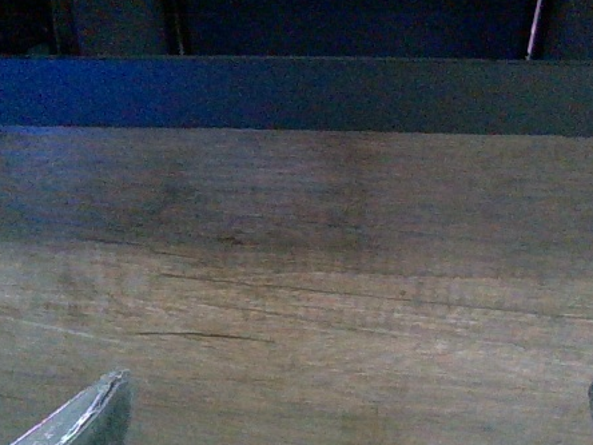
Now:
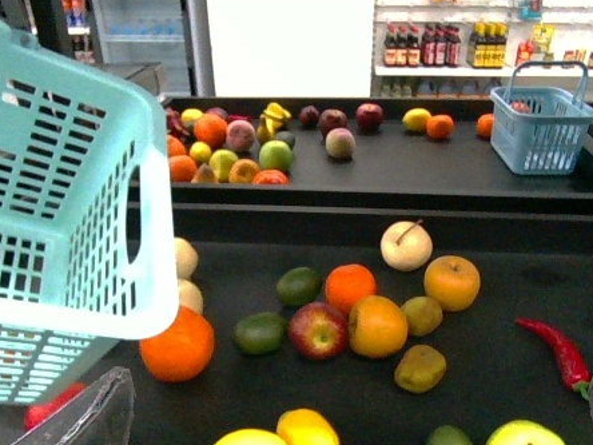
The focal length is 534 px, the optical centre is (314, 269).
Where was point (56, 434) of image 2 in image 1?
on the gripper
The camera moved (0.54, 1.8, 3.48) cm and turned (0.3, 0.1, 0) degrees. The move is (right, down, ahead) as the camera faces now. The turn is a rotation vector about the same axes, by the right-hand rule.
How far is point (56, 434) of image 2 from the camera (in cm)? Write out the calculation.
Same point in image 1: it moves with the camera, so can't triangulate
Estimated depth ≈ 7.9 cm
